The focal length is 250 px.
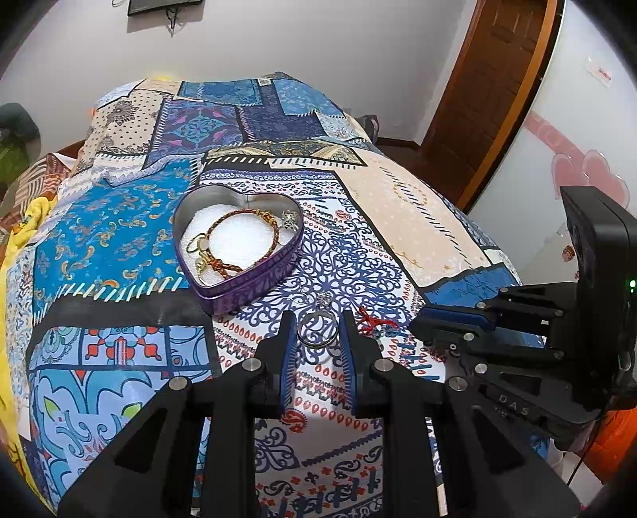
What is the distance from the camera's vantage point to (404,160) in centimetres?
181.0

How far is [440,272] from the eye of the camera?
8.68 inches

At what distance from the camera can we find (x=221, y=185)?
184 millimetres

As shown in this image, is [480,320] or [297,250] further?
[297,250]

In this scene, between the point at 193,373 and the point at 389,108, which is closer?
the point at 193,373

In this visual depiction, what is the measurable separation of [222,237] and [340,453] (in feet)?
0.53

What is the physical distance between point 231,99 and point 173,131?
25.4cm

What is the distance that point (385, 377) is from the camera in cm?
7.1

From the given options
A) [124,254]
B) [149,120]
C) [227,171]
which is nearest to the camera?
[124,254]

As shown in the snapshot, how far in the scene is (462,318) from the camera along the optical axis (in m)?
0.14

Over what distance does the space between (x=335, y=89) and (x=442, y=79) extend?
1.01m

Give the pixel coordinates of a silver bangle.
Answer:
[317, 329]

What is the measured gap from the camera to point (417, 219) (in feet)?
0.95

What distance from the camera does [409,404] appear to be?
58mm

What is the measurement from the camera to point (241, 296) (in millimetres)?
150

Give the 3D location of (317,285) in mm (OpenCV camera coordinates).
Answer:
(-1, 21, 179)

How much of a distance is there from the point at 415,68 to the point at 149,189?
2.00 metres

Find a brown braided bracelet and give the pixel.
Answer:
[238,238]

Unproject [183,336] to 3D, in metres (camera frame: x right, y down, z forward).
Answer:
(-0.088, 0.052, 0.134)

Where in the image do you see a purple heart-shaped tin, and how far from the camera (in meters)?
[254,288], 0.155 meters

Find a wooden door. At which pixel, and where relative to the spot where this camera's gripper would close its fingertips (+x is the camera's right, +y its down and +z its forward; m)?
[489,92], offset (1.225, -1.215, 0.999)
